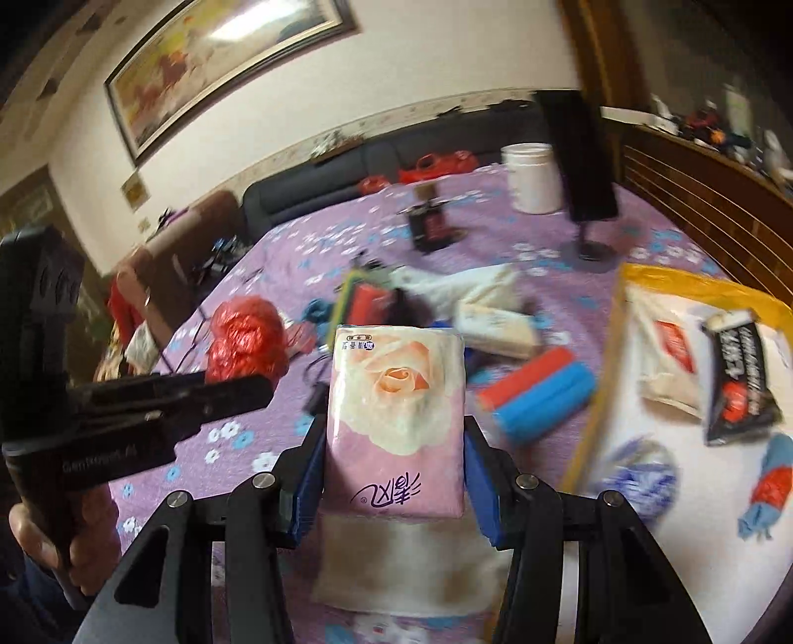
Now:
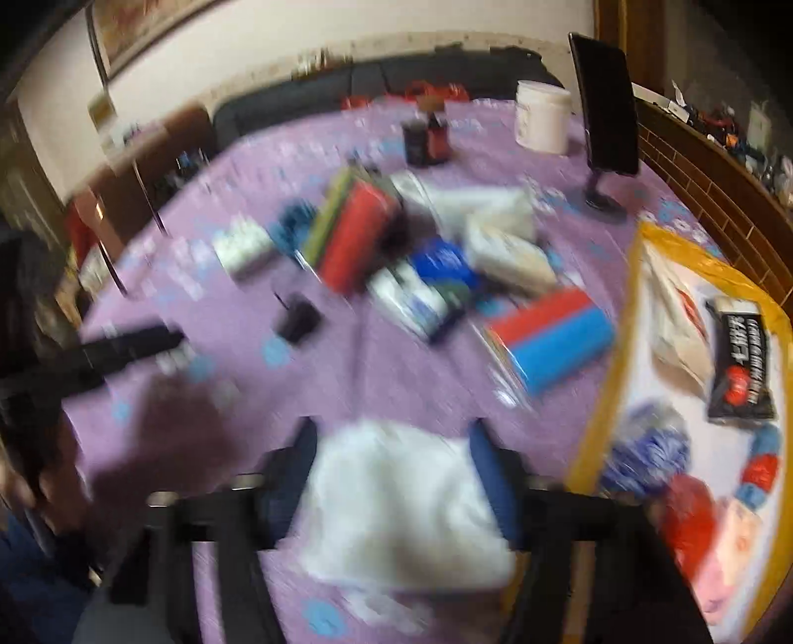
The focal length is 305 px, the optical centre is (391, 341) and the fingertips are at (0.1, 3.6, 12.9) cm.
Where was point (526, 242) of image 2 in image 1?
[511, 313]
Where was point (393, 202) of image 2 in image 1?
[391, 297]
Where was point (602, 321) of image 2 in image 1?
[586, 373]
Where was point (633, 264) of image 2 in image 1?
[621, 307]
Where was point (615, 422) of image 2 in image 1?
[596, 466]
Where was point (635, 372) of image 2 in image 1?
[619, 414]
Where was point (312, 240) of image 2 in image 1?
[330, 331]
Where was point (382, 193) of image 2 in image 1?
[381, 291]
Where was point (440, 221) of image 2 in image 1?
[434, 307]
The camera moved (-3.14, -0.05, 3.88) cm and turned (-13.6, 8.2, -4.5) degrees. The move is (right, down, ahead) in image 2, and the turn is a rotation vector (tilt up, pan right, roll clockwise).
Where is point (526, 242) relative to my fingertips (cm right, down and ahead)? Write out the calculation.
In image 1: (511, 313)
Lens distortion: too large to triangulate
Depth ≈ 20.7 cm
Right of the camera ≈ 10.2 cm
Down from the camera ≈ -7.5 cm
From the fingertips = (right, down, depth) − fingertips = (10.2, -7.5, 20.7) − (0.1, 3.6, 12.9) = (10.1, -11.1, 7.8) cm
If I closed now, would that point be between the fingertips? no
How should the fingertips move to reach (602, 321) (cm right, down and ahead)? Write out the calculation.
In image 1: (586, 373)
Lens distortion: too large to triangulate
Depth ≈ 16.8 cm
Right of the camera ≈ 14.1 cm
Down from the camera ≈ -1.3 cm
From the fingertips = (right, down, depth) − fingertips = (14.1, -1.3, 16.8) − (0.1, 3.6, 12.9) = (14.0, -4.9, 3.9) cm
If I closed now, would that point be between the fingertips? no
